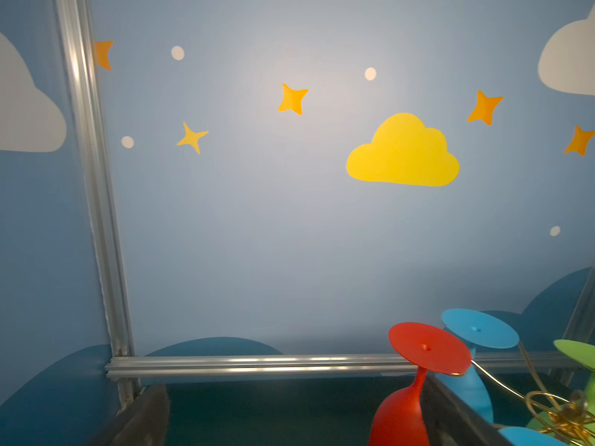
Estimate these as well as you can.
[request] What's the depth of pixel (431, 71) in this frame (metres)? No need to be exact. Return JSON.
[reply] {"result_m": 0.52}
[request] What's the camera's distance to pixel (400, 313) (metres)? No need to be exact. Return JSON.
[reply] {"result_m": 0.62}
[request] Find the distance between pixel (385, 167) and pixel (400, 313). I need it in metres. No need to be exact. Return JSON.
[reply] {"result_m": 0.34}
